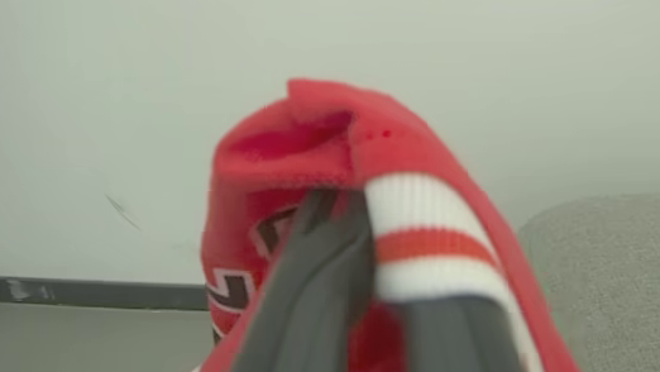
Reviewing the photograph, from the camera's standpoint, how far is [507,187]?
0.712m

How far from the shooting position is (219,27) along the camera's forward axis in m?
0.670

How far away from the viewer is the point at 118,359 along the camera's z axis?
840 mm

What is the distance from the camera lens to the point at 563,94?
0.641 meters

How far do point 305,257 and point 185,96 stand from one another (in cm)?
67.3

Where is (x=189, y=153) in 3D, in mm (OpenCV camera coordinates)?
(-170, -40, 766)

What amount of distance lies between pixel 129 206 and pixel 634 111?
0.612 meters

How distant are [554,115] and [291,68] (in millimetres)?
283

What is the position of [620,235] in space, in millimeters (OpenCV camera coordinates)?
(196, 33, 426)

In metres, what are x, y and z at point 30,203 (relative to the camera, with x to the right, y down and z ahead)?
(-0.398, 0.021, 0.852)

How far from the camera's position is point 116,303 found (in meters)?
0.919

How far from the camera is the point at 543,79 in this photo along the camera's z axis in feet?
2.084

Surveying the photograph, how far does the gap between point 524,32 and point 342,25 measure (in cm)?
18.5

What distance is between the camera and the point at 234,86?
0.706 m

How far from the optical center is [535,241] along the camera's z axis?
46.3 cm

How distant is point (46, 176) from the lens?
2.705 feet
